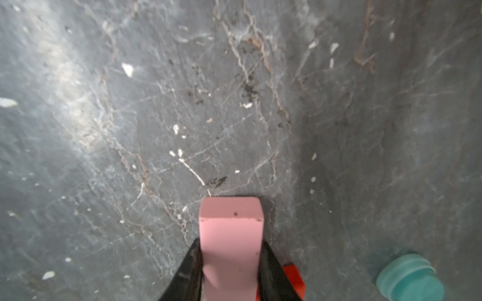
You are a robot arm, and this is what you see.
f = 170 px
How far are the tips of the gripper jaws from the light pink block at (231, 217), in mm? Something like 29 mm.
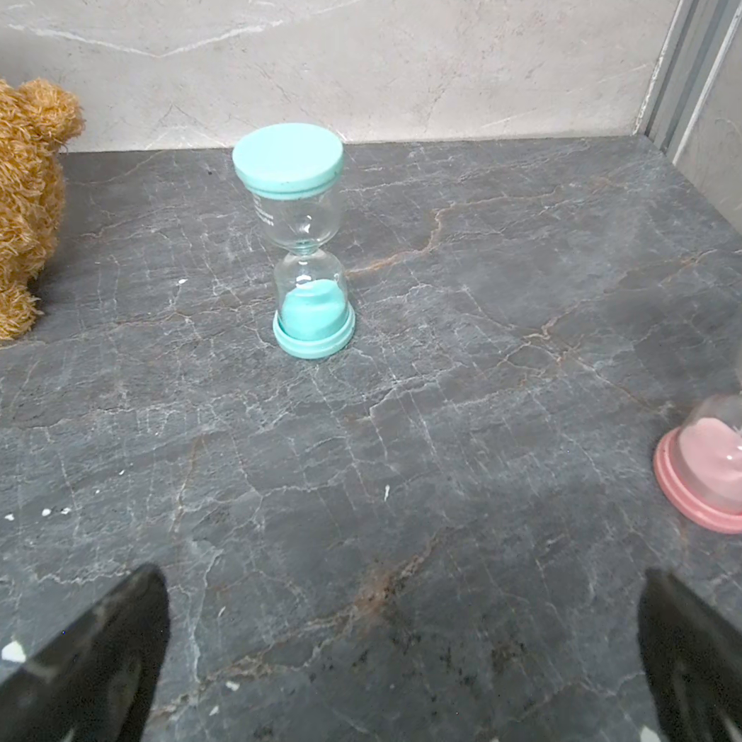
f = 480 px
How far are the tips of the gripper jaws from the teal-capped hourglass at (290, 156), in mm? Something like 153 mm.
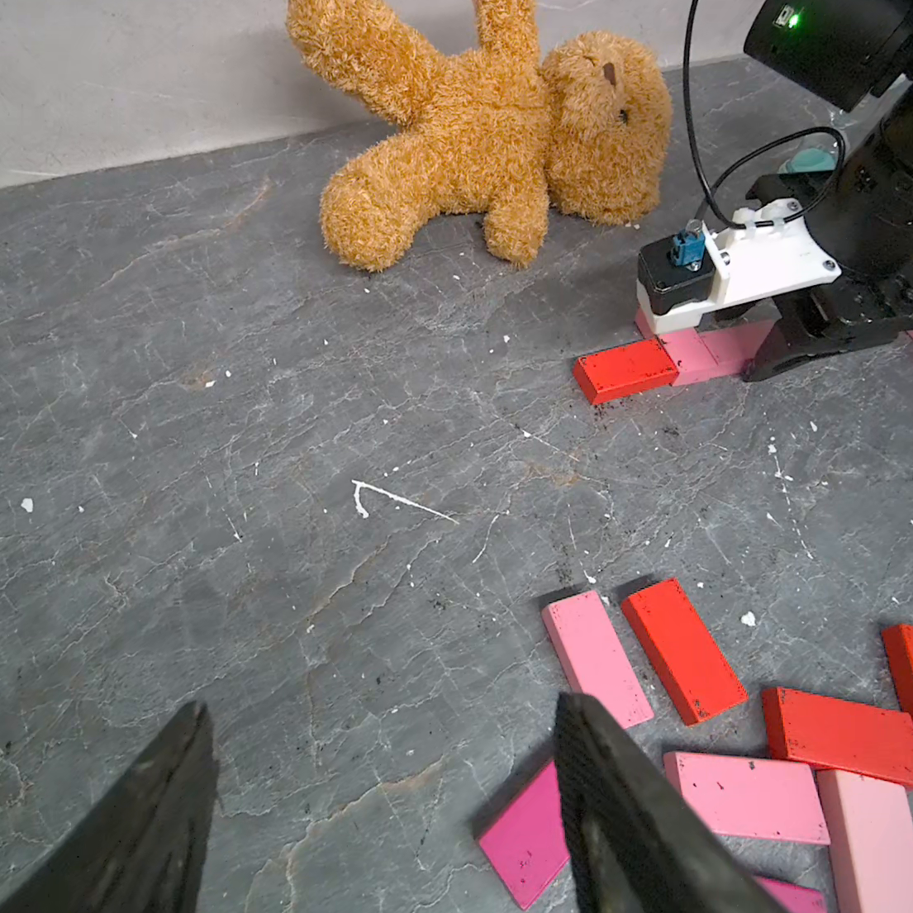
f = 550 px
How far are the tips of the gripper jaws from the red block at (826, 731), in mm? Something like 263 mm.
